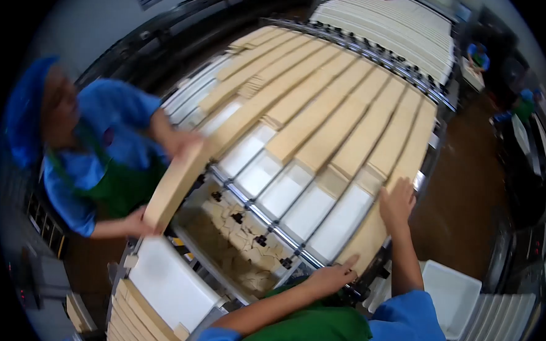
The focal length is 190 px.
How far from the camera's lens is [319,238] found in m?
0.486

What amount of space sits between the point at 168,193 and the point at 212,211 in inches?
21.86

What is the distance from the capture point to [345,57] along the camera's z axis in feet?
2.316

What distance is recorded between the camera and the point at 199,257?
2.808 feet

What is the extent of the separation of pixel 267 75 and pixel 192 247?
91.6cm

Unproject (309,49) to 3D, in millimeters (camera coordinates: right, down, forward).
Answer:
(163, -581, 760)

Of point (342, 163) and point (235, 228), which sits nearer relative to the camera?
point (342, 163)

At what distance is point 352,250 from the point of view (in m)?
0.428

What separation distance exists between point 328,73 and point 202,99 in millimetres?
538

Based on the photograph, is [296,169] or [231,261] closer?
[296,169]

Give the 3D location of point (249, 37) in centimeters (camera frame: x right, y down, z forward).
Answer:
(-14.5, -75.1, 87.2)

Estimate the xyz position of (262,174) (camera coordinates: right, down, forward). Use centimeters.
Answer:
(-3.4, 1.3, 59.0)

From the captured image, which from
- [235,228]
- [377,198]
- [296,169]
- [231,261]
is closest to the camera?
[377,198]

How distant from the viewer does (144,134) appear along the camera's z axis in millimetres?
534

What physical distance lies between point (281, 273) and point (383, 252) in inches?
23.90

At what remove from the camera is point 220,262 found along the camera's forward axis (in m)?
0.913

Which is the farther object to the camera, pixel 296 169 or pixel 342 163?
pixel 296 169

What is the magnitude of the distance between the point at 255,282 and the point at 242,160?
25.93 inches

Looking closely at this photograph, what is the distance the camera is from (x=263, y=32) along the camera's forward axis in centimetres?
86.6

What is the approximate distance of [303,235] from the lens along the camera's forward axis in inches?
19.96

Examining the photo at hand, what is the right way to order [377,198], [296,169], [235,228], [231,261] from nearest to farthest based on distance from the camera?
[377,198] < [296,169] < [231,261] < [235,228]

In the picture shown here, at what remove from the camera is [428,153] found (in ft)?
1.957

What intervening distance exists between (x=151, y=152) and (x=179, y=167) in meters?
0.213
